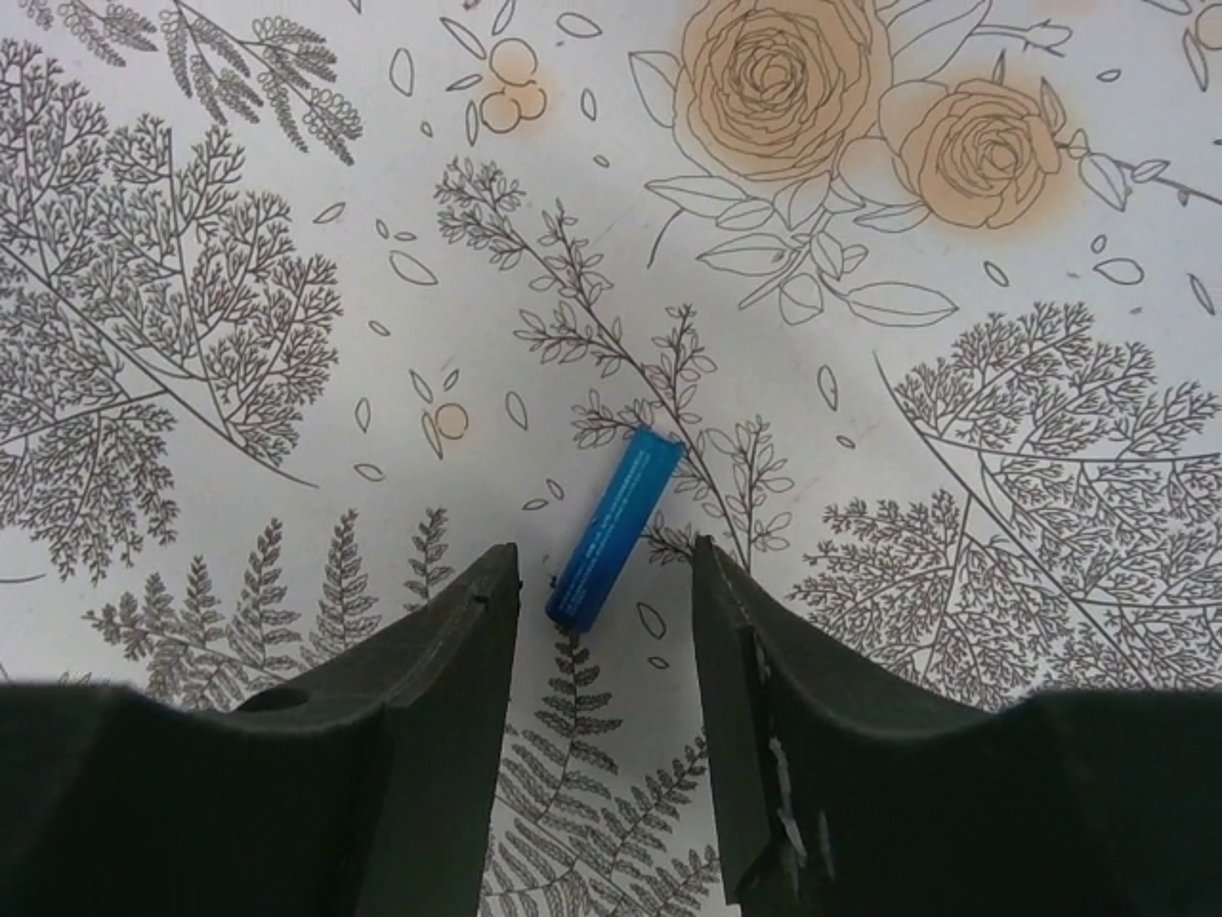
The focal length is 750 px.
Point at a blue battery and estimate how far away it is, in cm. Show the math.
Position in the image: (642, 476)
Edge pixels: (565, 625), (662, 437)
Span in the image = √((662 − 565)² + (625 − 437)²) = 212 px
True span ≈ 4.4 cm
Distance from the camera = focal length × true span / span in the image = 750 × 4.4 / 212 = 15.6 cm
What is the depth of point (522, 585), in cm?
15.8
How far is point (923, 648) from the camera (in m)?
0.151
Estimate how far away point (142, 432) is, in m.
0.165
